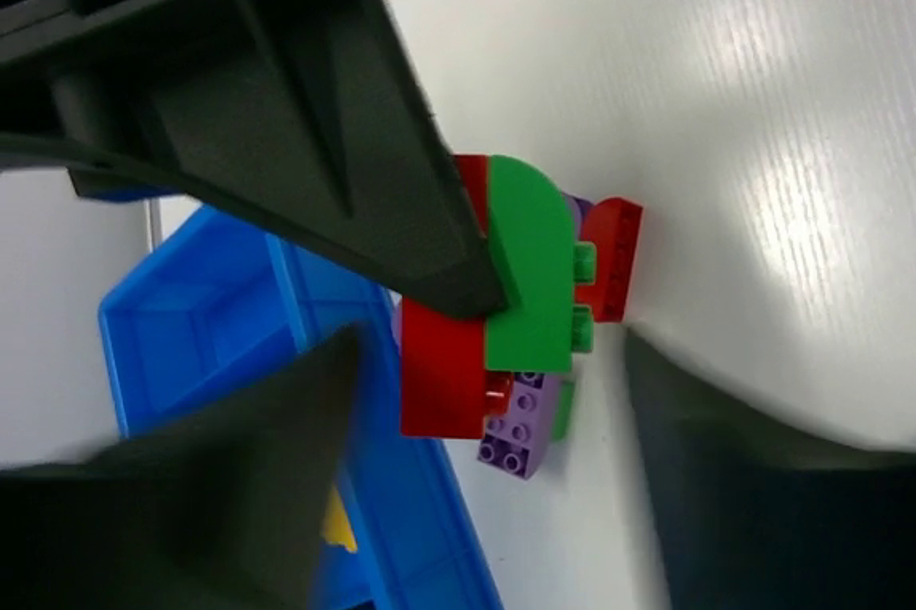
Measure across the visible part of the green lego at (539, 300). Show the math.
Real span ≈ 4.2 cm
Edge pixels: (538, 371), (542, 174)
Span in the image = √((542 - 538)² + (371 - 174)²) = 197 px
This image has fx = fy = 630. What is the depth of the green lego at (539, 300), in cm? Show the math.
Distance from the camera = focal length × real span / span in the image = 630 × 4.2 / 197 = 13.4 cm
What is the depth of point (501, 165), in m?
0.134
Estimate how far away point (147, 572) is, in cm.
7.3
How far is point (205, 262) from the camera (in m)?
0.444
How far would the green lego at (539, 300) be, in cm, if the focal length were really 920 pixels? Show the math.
Distance from the camera = focal length × real span / span in the image = 920 × 4.2 / 197 = 19.6 cm
